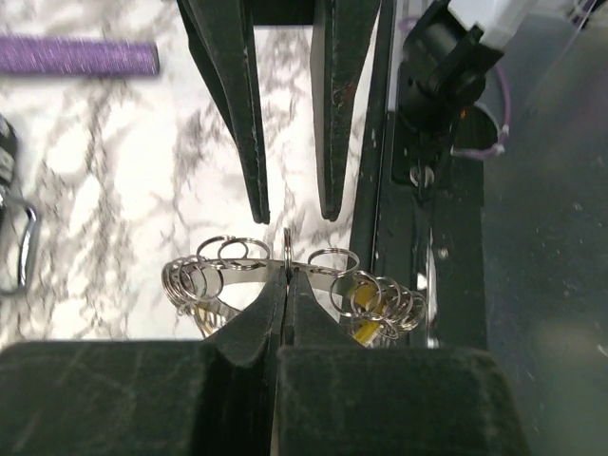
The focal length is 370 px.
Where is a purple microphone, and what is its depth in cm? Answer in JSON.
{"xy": [24, 54], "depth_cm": 42.8}
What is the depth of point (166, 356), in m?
0.03
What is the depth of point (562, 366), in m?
0.38
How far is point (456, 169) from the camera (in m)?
0.46
